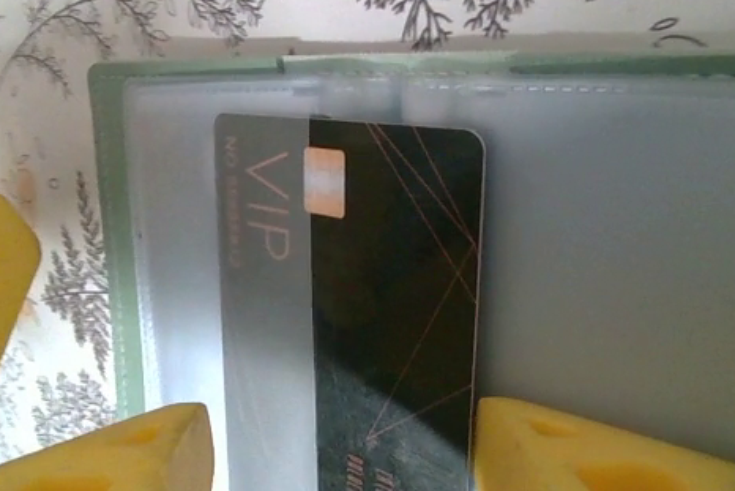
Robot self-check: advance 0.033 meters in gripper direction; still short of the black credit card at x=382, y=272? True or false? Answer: false
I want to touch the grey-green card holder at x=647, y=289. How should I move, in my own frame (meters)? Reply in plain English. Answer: 0.038 meters to the right, 0.028 meters up and 0.005 meters back, relative to the hand.
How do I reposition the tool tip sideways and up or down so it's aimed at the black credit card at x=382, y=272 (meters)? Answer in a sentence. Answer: Shift 0.006 meters to the right and 0.019 meters up.
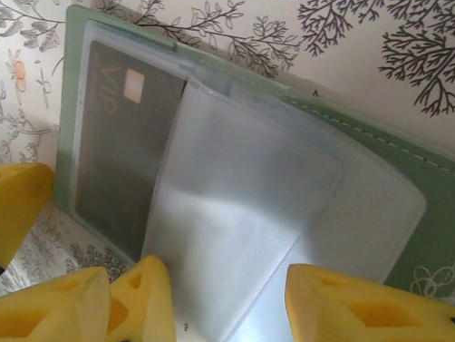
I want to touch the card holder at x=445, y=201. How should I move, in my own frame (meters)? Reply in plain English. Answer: 0.059 meters to the right, 0.024 meters up and 0.000 meters forward, relative to the hand.
